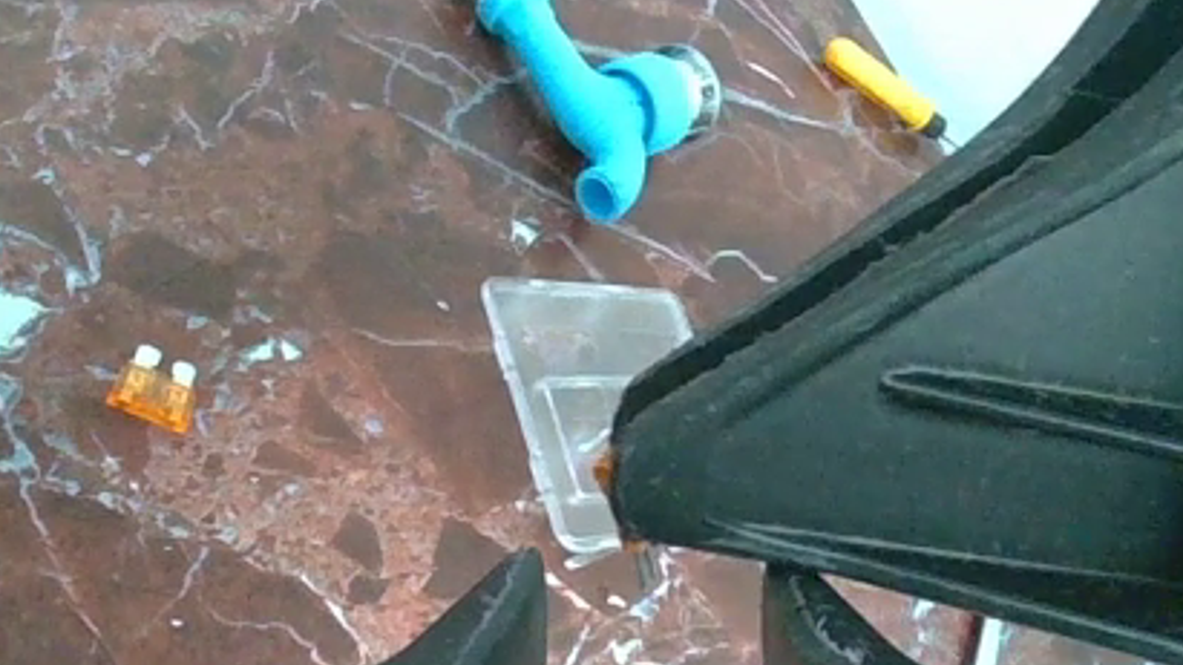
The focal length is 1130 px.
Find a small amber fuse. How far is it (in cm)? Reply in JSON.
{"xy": [151, 395], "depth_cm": 26.9}
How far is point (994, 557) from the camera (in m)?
0.133
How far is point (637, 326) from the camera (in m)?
0.368
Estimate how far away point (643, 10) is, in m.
0.494
